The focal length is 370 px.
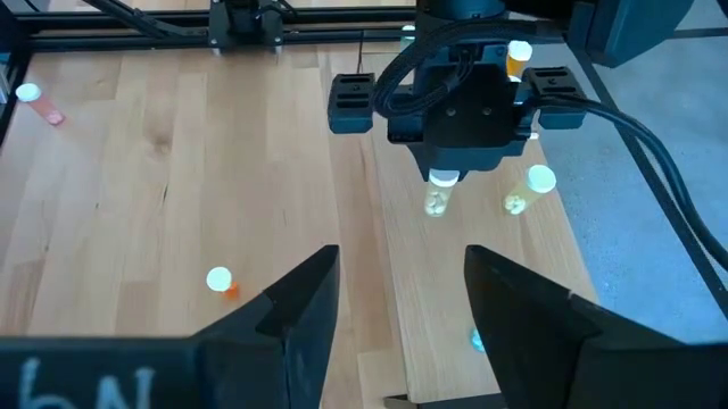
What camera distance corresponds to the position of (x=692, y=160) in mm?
1681

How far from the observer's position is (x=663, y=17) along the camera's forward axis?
16.0cm

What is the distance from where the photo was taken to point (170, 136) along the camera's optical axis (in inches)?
21.88

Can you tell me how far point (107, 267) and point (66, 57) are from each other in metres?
0.400

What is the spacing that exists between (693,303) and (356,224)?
1.549 meters

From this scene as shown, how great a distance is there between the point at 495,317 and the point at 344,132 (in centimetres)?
20.0

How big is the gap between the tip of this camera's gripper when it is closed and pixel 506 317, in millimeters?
38

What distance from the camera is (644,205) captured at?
1537mm

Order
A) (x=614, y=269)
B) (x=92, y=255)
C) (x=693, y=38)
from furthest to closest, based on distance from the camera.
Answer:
1. (x=693, y=38)
2. (x=614, y=269)
3. (x=92, y=255)

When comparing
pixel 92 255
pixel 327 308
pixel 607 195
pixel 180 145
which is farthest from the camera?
pixel 607 195

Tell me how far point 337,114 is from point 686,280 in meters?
1.752

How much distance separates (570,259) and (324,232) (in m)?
0.301

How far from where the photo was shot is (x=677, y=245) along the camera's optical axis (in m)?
1.461

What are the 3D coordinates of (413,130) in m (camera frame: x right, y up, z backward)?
(0.037, 0.052, -0.265)

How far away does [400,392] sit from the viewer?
428mm

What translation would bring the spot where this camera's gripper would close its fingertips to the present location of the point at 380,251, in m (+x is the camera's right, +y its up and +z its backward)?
(0.015, -0.052, -0.396)

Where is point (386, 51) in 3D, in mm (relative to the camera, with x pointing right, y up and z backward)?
(45, 278, -673)

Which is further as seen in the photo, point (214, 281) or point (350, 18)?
point (350, 18)

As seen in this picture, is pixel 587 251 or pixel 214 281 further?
pixel 587 251

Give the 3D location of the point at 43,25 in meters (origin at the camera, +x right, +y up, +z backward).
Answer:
(-0.544, 0.300, -0.614)

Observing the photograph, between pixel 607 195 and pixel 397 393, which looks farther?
pixel 607 195

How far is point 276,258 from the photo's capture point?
19.19 inches

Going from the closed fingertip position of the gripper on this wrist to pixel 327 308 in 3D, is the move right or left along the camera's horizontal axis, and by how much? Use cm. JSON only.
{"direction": "left", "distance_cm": 1.9}

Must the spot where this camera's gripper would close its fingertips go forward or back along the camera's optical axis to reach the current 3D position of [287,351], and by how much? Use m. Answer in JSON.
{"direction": "back", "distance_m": 0.048}

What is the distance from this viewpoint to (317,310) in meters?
0.079

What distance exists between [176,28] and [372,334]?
0.594m

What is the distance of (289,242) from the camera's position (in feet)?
1.638
